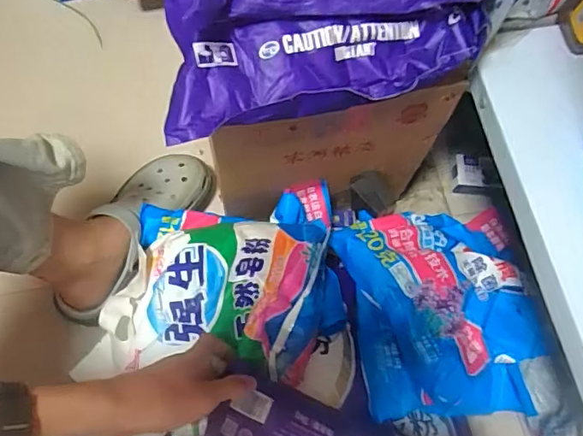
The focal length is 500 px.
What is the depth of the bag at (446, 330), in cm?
65.2
